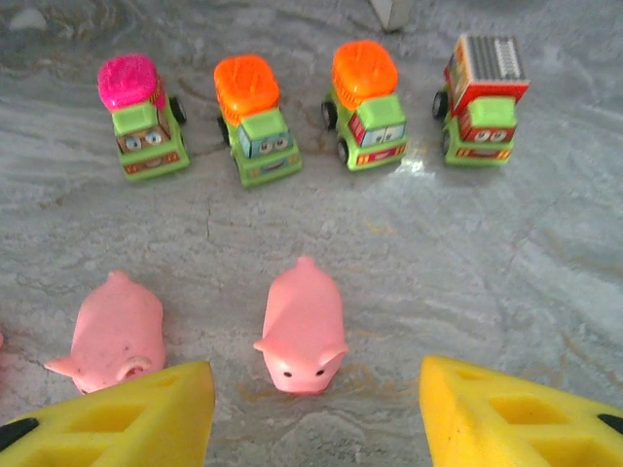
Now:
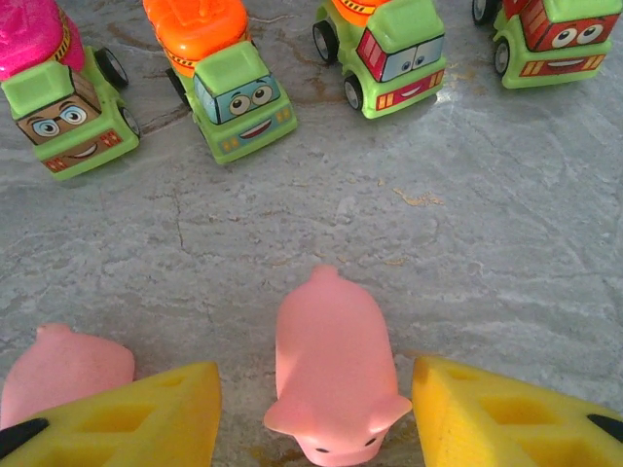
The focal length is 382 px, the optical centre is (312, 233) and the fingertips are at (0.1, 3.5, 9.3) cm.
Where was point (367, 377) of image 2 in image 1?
[323, 329]
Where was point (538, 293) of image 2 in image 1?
[452, 303]
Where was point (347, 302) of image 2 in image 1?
[317, 282]
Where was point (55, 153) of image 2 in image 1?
[134, 161]
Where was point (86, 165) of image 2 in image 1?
[150, 173]
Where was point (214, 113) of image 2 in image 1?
[248, 151]
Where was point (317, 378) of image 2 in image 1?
[292, 325]
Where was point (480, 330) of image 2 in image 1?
[408, 322]
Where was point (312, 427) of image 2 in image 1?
[283, 355]
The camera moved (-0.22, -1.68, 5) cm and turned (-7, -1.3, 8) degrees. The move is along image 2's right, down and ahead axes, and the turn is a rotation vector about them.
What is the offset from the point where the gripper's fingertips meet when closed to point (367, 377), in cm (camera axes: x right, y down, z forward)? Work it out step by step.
Same point in image 1: (323, 329)
Lens distortion: small
With the camera's turn undone = (323, 329) rotated by (7, 1.3, -8) degrees = (341, 278)
Parallax in y = 278 - 377 = -99 px
Pixels from centre = 278 - 233 = 45 px
Depth = (focal length * move down - pixels from centre * move ahead) / parallax = (382 * (-1.68) - 45 * 5) / (-99) = (-641.76 - 225) / (-99) = -866.76 / (-99) = 8.8 cm
Right of the camera = (x - centre x) * depth / focal length = (367 - 312) * 8.8 / 382 = 1.3 cm
Down from the camera = (y - centre y) * depth / focal length = (377 - 233) * 8.8 / 382 = 3.3 cm
Offset = (right, down, depth) - fingertips = (1.3, 3.3, 8.8) - (0.1, 3.5, 9.3) = (1.2, -0.2, -0.5) cm
Is that point where the fingertips would close? yes
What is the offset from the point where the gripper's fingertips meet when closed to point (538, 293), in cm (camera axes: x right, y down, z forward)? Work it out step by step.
Same point in image 1: (452, 303)
Lens distortion: small
With the camera's turn undone = (452, 303) rotated by (7, 1.3, -8) degrees = (465, 236)
Parallax in x = 465 - 538 = -73 px
Pixels from centre = 465 - 312 = 153 px
Depth = (focal length * move right - pixels from centre * move ahead) / parallax = (382 * (-0.22) - 153 * 5) / (-73) = (-84.04 - 765) / (-73) = -849.04 / (-73) = 11.6 cm
Right of the camera = (x - centre x) * depth / focal length = (538 - 312) * 11.6 / 382 = 6.9 cm
Down from the camera = (y - centre y) * depth / focal length = (293 - 233) * 11.6 / 382 = 1.8 cm
Offset = (right, down, depth) - fingertips = (6.9, 1.8, 11.6) - (0.1, 3.5, 9.3) = (6.8, -1.7, 2.3) cm
Is that point where the fingertips would close? no
